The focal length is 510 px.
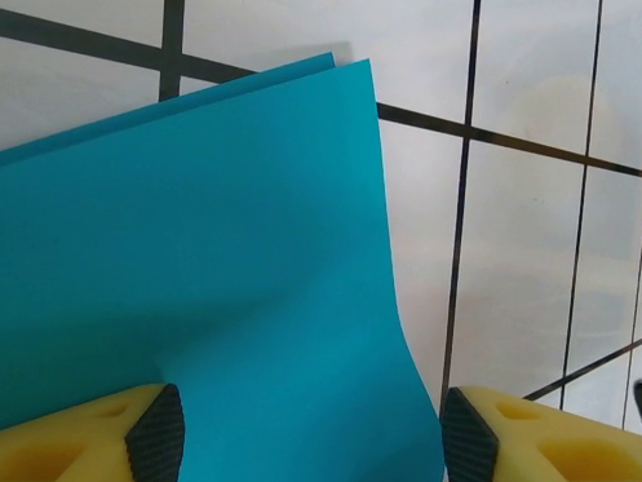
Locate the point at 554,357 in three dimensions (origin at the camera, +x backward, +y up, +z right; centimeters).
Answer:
(-22.7, -5.1, 10.2)

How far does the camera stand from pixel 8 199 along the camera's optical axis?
0.07 meters

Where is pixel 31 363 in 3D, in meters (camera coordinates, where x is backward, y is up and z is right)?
(-0.079, -0.019, -0.046)

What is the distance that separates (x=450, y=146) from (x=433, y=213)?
0.02 meters

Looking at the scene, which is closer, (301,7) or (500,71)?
(301,7)

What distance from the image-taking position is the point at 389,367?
143mm

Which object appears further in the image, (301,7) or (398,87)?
(398,87)

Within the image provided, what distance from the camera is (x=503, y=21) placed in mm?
166

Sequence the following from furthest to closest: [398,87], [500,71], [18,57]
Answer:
[500,71] → [398,87] → [18,57]

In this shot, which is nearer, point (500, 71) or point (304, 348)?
point (304, 348)

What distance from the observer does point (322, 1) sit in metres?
0.11

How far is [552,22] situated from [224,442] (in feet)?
0.60

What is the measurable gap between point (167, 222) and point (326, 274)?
1.69 inches

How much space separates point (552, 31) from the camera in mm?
191

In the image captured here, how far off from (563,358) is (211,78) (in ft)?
0.68

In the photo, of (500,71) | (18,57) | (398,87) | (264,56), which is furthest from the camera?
(500,71)

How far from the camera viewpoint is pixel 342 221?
12.3 cm

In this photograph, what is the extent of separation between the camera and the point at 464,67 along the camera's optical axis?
0.15 meters

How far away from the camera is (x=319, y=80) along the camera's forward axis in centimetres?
11.2

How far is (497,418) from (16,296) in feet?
0.25

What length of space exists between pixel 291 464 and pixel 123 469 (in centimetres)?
6.0

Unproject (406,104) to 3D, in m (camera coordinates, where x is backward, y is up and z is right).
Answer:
(-0.136, 0.037, 0.023)

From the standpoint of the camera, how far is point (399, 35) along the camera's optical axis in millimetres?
131
